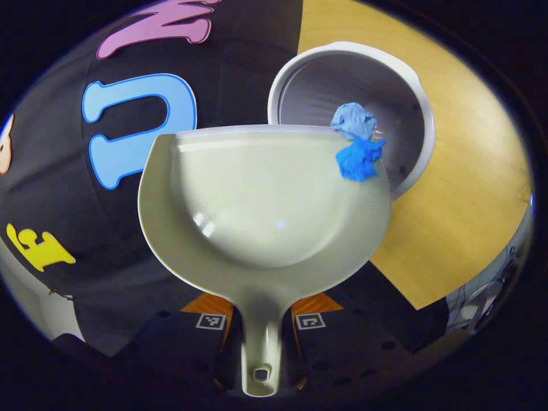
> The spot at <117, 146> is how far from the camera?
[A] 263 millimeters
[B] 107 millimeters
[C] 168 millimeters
A
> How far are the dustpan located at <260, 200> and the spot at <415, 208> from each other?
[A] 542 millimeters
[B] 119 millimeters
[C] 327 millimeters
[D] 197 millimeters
C
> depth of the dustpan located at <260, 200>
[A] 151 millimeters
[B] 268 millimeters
A
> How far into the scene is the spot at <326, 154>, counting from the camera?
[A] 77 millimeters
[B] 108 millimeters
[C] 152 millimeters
C
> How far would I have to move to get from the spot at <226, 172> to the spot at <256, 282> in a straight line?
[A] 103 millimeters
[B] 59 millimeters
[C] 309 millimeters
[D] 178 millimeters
A
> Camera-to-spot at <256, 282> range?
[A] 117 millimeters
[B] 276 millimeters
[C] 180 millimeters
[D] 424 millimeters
A
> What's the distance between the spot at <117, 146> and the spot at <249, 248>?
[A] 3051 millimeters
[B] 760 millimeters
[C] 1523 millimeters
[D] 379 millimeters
D
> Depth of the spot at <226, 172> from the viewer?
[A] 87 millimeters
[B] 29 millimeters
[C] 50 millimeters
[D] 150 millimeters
D
